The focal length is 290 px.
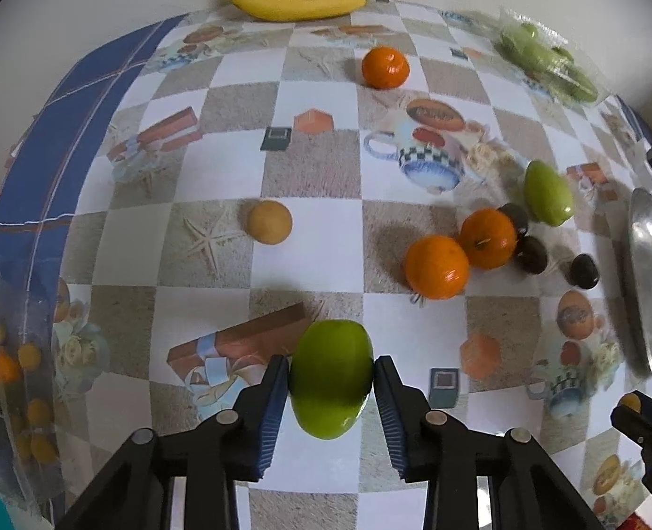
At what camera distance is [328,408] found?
0.102 metres

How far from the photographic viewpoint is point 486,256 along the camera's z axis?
0.151 metres

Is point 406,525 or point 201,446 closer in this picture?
point 201,446

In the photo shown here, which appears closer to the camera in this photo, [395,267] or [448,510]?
[448,510]

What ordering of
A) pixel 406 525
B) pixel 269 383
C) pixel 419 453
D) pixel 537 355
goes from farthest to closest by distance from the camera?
pixel 537 355 > pixel 406 525 > pixel 269 383 > pixel 419 453

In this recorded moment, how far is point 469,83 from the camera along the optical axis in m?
0.227

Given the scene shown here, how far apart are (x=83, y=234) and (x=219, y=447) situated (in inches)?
8.89

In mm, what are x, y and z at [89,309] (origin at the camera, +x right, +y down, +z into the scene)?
(-177, 29, 161)

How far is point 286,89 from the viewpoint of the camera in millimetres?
215

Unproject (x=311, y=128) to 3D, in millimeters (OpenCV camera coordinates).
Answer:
(-11, -103, 202)

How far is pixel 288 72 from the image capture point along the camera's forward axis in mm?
222

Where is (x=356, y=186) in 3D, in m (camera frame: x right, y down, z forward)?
(0.020, -0.053, 0.188)

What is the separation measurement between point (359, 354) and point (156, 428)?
0.473 ft

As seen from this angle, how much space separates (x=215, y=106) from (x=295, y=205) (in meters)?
0.128

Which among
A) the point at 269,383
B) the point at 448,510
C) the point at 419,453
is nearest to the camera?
the point at 448,510

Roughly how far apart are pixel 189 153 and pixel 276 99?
83 mm

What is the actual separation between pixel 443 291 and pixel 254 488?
16.1 centimetres

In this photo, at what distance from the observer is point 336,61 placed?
228 mm

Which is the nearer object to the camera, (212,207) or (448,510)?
(448,510)

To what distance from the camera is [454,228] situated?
18.1 centimetres

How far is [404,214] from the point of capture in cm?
18.3

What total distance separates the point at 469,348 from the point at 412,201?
0.337 feet

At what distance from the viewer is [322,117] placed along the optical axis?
20.6 centimetres
